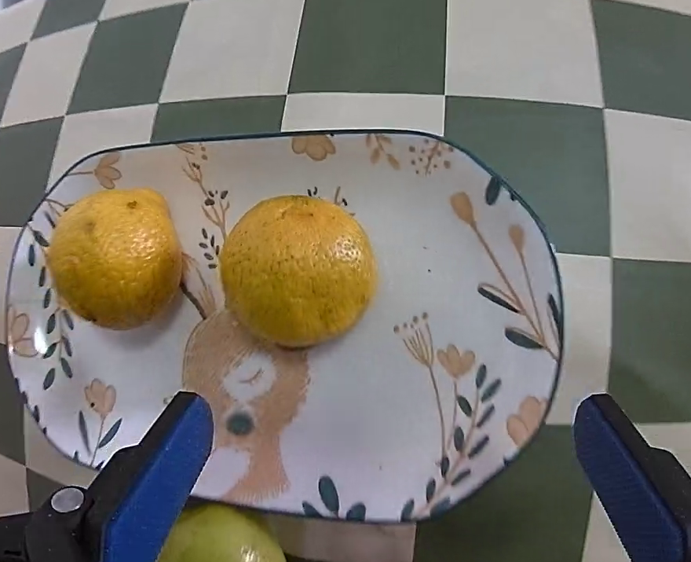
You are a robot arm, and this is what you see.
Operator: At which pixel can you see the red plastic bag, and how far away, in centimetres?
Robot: I don't see a red plastic bag.
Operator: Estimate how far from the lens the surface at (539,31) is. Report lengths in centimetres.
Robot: The distance from the camera to the surface at (539,31) is 21.0 cm.
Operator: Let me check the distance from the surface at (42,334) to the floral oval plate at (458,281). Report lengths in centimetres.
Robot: The actual distance between the surface at (42,334) and the floral oval plate at (458,281) is close to 21.7 cm.
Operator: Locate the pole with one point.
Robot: This photo doesn't show any pole.
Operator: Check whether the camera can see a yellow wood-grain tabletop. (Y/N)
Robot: N
